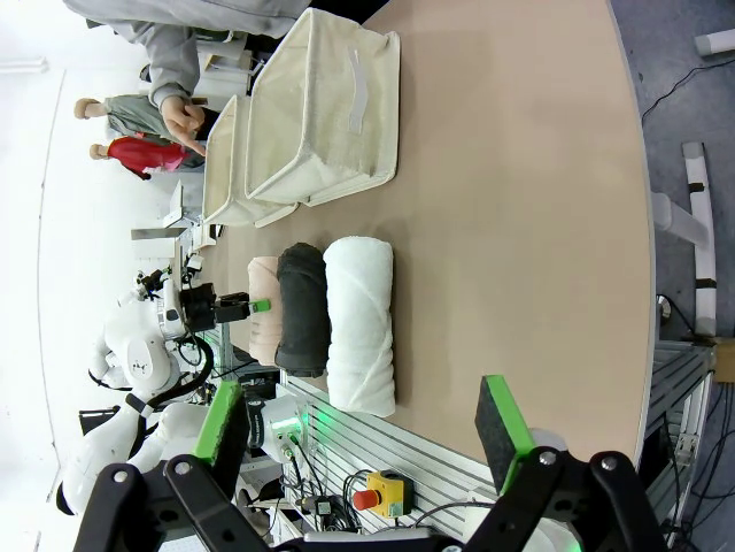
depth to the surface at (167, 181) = 4.77 m
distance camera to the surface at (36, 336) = 3.57 m
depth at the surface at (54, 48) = 3.37 m
